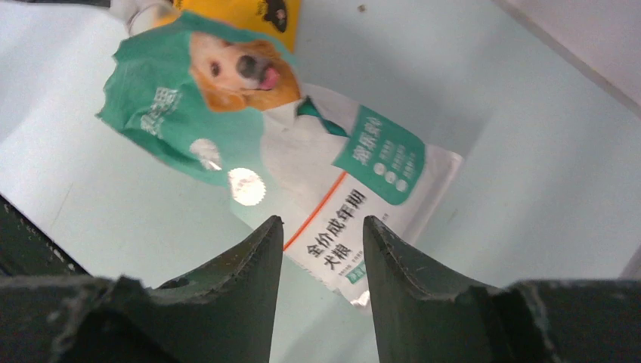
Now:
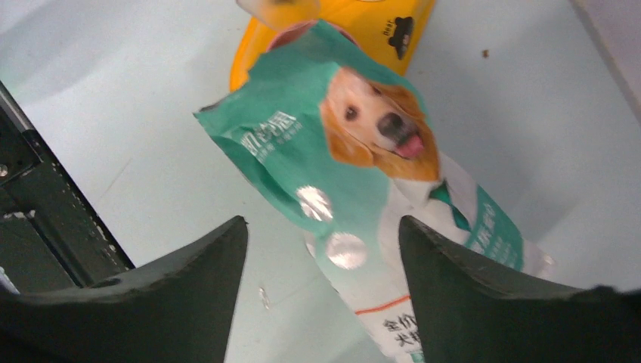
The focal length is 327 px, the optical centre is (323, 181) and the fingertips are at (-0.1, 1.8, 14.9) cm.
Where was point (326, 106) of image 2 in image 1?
[196, 71]
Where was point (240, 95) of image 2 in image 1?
[115, 79]
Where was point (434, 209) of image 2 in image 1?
[305, 124]
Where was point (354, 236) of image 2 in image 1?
[244, 168]
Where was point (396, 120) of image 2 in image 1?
[250, 60]
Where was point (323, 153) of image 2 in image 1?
[202, 109]
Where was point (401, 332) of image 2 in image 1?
[326, 254]
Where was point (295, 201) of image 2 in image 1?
[195, 160]
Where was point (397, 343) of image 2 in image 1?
[328, 268]
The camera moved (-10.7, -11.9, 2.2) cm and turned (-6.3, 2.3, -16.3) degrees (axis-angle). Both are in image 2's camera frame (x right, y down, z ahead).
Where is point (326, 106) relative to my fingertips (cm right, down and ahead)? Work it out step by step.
In image 1: (196, 71)
Lens distortion: small
Corrected for the turn = (196, 71) rotated by (6.3, -2.3, 16.3) degrees = (218, -8)
Shift in y = -8 - 106 = -114 px
Pixels from centre = -8 - 181 = -189 px
Depth = (focal length * move down - pixels from centre * move ahead) / shift = (327 * (-11.9) - (-189) * 2.2) / (-114) = (-3891.3 - (-415.8)) / (-114) = -3475.5 / (-114) = 30.5 cm
Right of the camera = (x - centre x) * depth / focal length = (326 - 323) * 30.5 / 327 = 0.3 cm
Down from the camera = (y - centre y) * depth / focal length = (106 - 181) * 30.5 / 327 = -7.0 cm
Offset = (right, down, depth) - fingertips = (0.3, -7.0, 30.5) - (-0.1, 1.8, 14.9) = (0.4, -8.8, 15.6) cm
If I closed now, would that point be between the fingertips? no
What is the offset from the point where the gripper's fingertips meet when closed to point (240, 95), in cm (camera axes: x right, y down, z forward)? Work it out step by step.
In image 1: (115, 79)
Lens distortion: small
Corrected for the turn = (115, 79) rotated by (6.3, -2.3, 16.3) degrees = (130, -27)
Shift in y = -27 - 95 = -122 px
Pixels from centre = -27 - 181 = -208 px
Depth = (focal length * move down - pixels from centre * move ahead) / shift = (327 * (-11.9) - (-208) * 2.2) / (-122) = (-3891.3 - (-457.6)) / (-122) = -3433.7 / (-122) = 28.1 cm
Right of the camera = (x - centre x) * depth / focal length = (240 - 323) * 28.1 / 327 = -7.1 cm
Down from the camera = (y - centre y) * depth / focal length = (95 - 181) * 28.1 / 327 = -7.4 cm
Offset = (right, down, depth) - fingertips = (-7.1, -7.4, 28.1) - (-0.1, 1.8, 14.9) = (-7.0, -9.2, 13.2) cm
If I closed now, would that point be between the fingertips? no
